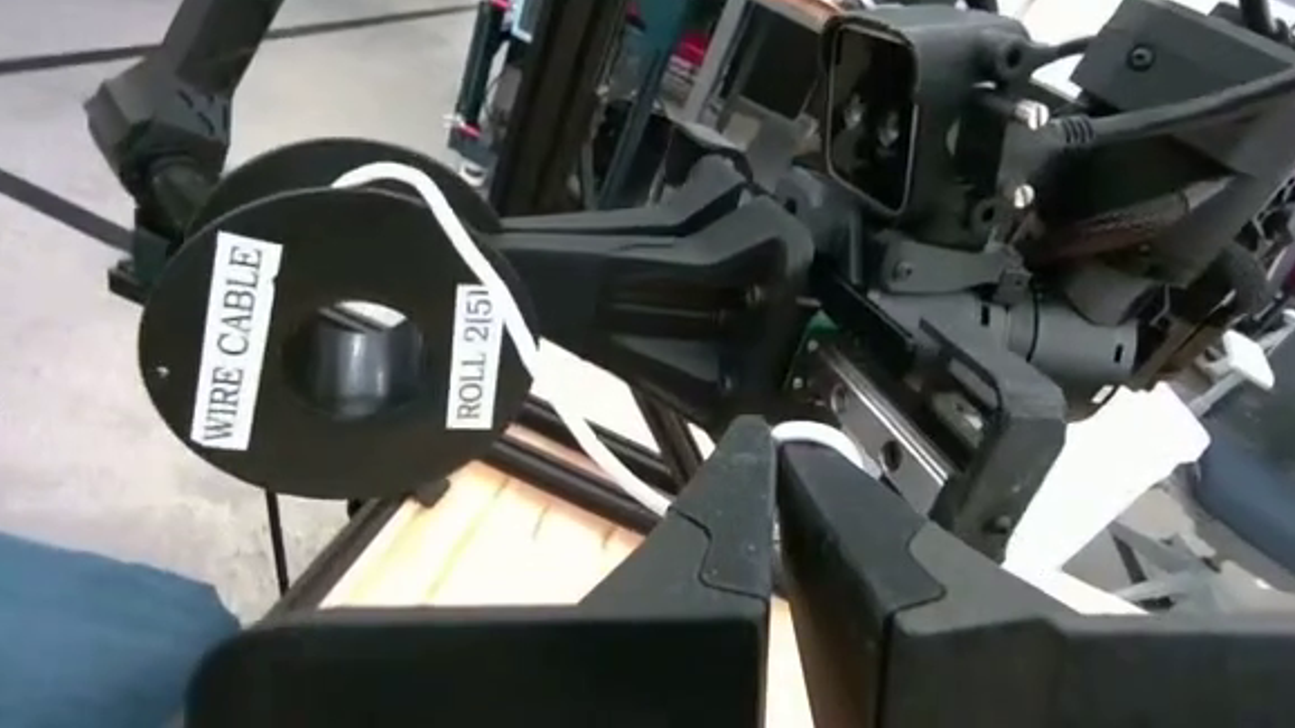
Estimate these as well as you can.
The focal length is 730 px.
(1) I'm curious how wide the reel seen at (337, 379) is. [metres] A rough figure will do.
Solution: Approximately 0.07 m
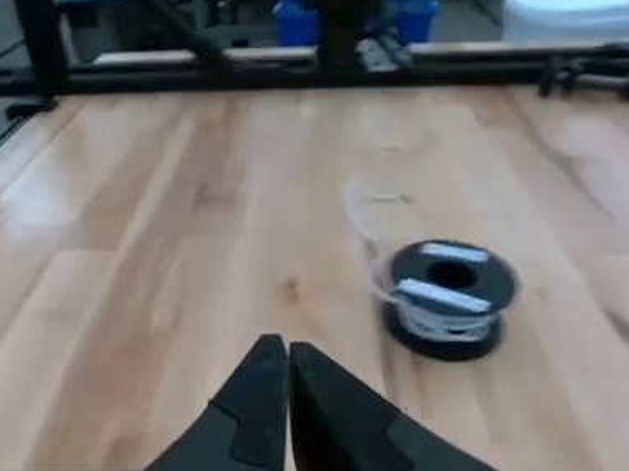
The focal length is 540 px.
(2) I'm curious how wide the small black reel seen at (455, 280) is. [metres] A rough figure will do.
Solution: Approximately 0.05 m
